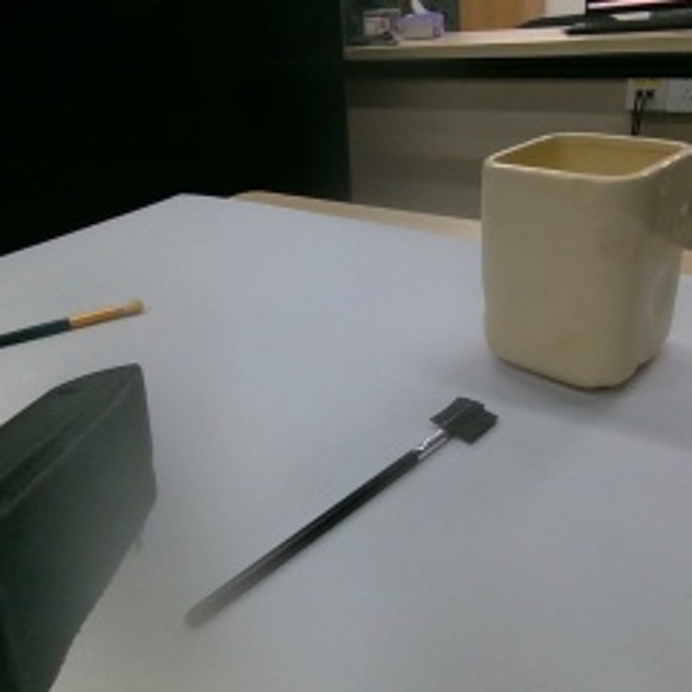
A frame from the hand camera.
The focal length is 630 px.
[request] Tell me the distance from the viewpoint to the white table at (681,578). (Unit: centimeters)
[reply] Approx. 21.5 centimeters
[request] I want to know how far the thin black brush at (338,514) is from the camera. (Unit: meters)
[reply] Approx. 0.254 meters
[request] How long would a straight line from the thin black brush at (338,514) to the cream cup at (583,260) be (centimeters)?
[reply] Approx. 15.3 centimeters
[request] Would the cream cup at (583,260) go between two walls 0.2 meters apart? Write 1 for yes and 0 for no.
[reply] 1
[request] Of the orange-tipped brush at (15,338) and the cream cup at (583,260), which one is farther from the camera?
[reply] The orange-tipped brush
